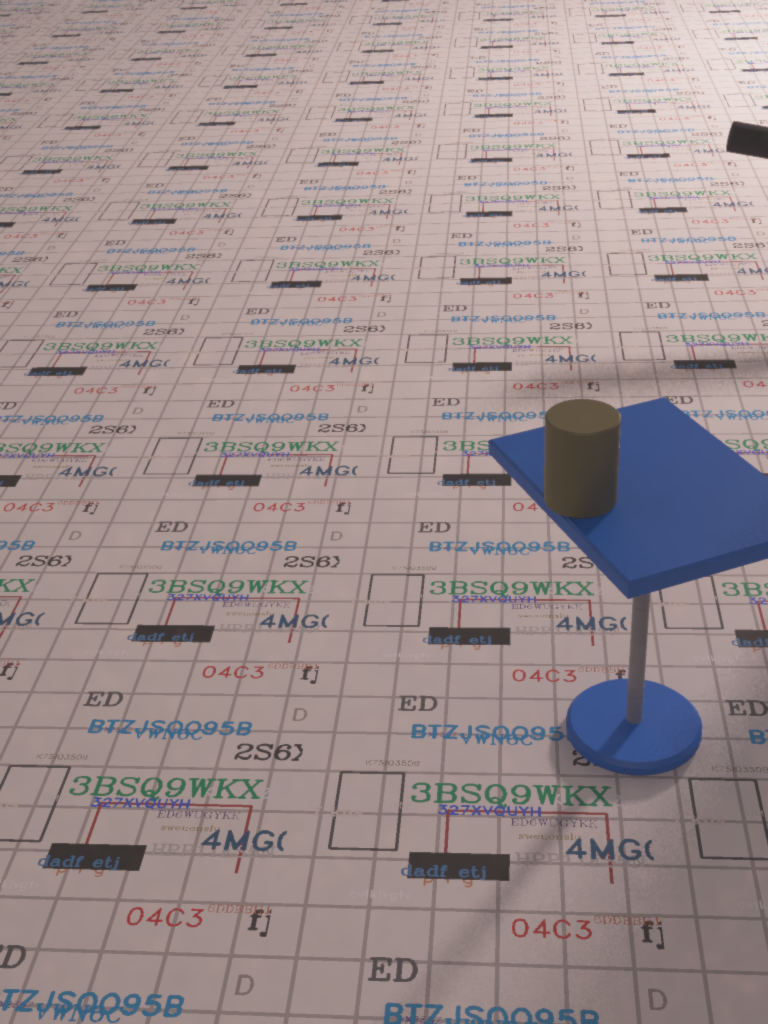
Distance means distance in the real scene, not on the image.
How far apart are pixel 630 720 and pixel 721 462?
5.06 inches

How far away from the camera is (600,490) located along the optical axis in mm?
499

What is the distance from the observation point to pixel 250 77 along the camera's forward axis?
1614mm

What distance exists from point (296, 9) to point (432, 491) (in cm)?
136.2

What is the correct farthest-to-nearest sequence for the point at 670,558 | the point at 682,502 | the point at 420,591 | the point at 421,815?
the point at 420,591
the point at 421,815
the point at 682,502
the point at 670,558

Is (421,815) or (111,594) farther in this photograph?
(111,594)

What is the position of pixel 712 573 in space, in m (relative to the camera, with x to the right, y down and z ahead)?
(0.119, 0.022, 0.482)

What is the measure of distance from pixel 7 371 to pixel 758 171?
70.8cm

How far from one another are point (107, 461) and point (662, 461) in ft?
1.348

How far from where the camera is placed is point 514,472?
1.780ft

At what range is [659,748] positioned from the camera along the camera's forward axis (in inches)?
22.69

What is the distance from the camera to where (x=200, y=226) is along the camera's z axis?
118.2cm

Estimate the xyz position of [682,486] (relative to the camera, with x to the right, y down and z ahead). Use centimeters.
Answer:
(11.7, -1.0, 52.1)

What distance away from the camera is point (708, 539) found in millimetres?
489

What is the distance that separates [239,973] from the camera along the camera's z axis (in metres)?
0.498

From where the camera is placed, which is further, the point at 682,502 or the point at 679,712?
the point at 679,712

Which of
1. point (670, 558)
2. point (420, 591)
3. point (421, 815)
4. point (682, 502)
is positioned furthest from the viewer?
point (420, 591)

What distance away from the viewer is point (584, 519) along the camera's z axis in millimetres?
504

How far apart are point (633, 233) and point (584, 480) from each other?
669 millimetres

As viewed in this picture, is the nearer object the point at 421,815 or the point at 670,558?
the point at 670,558

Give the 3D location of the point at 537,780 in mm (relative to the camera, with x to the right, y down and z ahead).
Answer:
(66, 116, 575)

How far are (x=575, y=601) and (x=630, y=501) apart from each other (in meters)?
0.177

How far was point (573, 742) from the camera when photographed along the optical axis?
1.926ft
